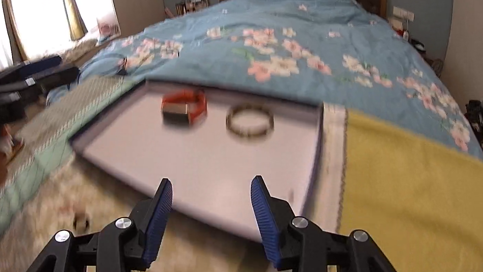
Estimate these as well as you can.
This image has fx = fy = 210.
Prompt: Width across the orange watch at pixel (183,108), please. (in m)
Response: About 0.062 meters.

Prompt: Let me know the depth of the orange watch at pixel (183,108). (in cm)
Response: About 27.9 centimeters.

